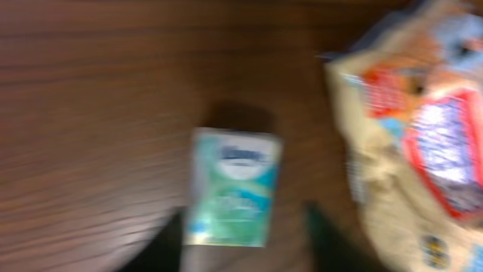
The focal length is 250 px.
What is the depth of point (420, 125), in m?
0.17
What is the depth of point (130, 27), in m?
0.16
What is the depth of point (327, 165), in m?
0.19
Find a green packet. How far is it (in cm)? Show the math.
Pixel: (237, 156)
Edges: (228, 245), (239, 132)
Apparent size = √((239 − 228)² + (245 − 132)²) = 114 px
Actual size ≈ 7.2 cm
Distance = focal length × actual size / apparent size = 250 × 7.2 / 114 = 15.8 cm
